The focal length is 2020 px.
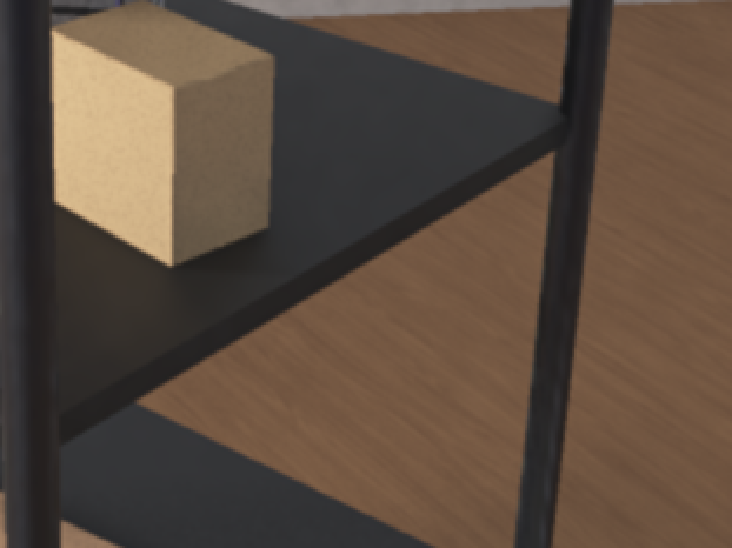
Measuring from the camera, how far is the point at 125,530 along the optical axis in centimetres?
90.2

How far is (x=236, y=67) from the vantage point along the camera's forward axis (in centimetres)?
63.7

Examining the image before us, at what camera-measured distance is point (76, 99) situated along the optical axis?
65.8 centimetres

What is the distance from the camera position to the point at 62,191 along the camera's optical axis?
68.0cm

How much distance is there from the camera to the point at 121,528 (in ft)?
2.965

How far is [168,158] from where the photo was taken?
63.2 centimetres

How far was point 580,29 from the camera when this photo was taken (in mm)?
753

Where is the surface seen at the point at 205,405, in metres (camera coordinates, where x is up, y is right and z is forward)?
(-0.187, -0.226, 2.872)

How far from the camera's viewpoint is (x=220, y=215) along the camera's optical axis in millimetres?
657

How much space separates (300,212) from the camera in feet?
2.261
